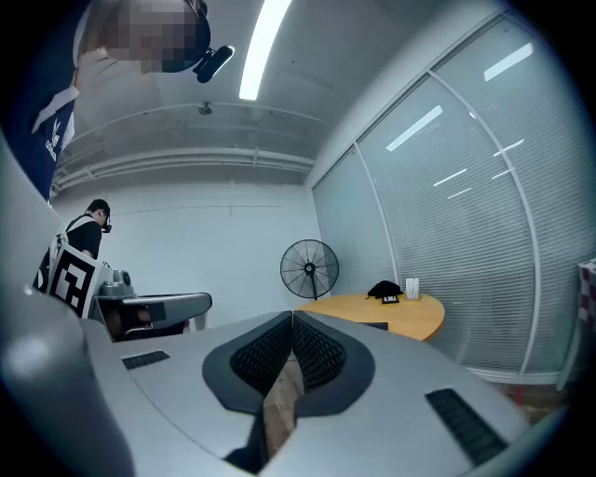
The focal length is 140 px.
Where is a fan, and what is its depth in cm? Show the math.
Location: (309, 265)
Edge pixels: (289, 248), (329, 289)
Apparent span = √((329 - 289)² + (289 - 248)²) = 57 px
Physical span ≈ 80.8 cm
Depth = focal length × physical span / apparent span = 140 × 80.8 / 57 = 198.5 cm
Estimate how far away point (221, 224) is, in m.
1.869
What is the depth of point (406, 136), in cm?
84.7
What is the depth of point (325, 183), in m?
1.985
